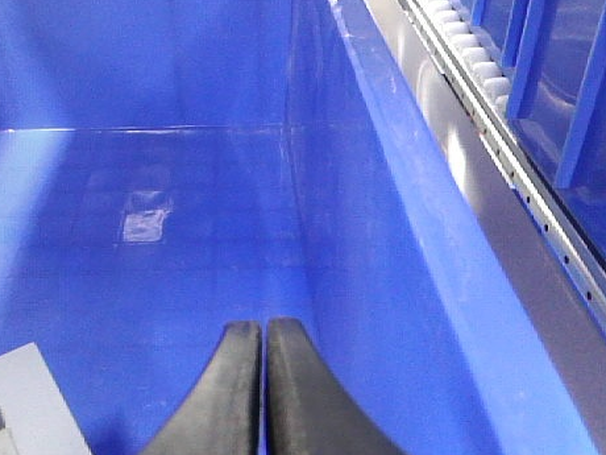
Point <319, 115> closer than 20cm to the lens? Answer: no
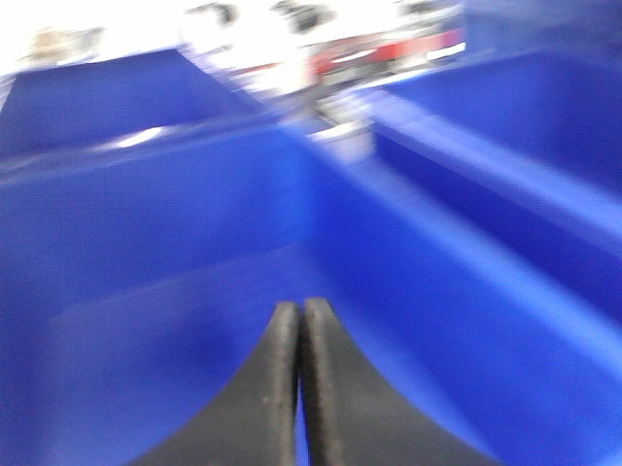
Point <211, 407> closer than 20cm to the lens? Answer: yes
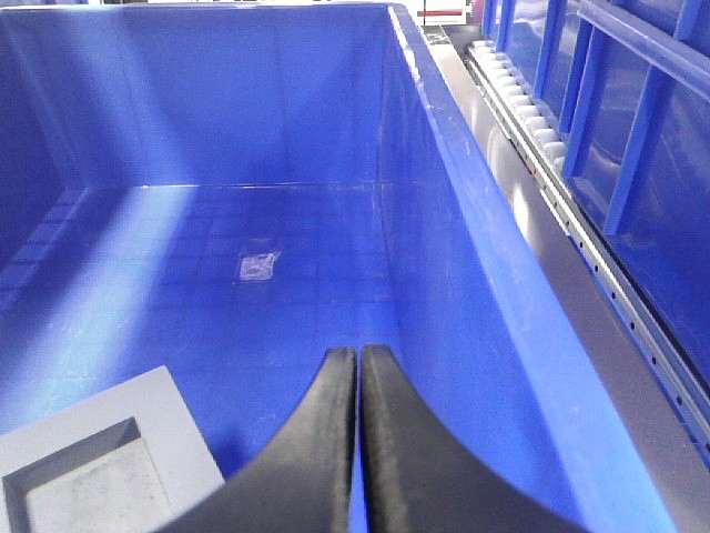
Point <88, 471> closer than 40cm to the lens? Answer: yes
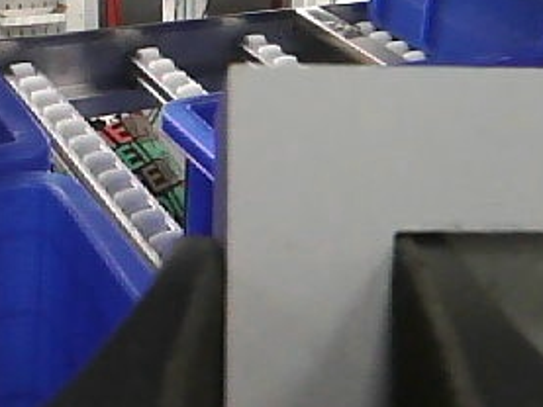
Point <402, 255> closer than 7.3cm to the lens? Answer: no
